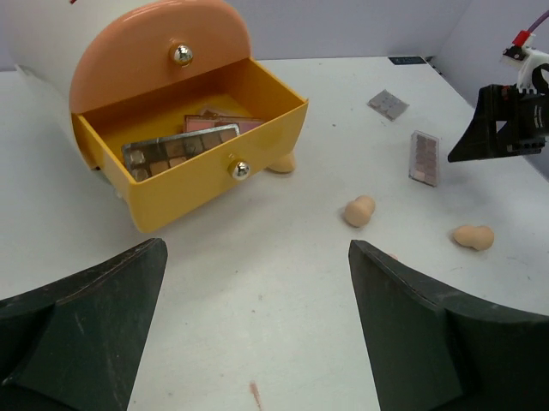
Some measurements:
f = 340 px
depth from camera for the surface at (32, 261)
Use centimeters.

Around 39.2 centimeters

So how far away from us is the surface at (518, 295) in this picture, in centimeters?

Around 49.7 centimeters

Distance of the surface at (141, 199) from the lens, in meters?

Around 0.296 meters

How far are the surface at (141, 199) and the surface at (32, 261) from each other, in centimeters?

Around 20.5 centimeters

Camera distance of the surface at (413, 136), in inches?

Around 26.3 inches

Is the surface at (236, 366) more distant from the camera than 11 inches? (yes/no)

Yes

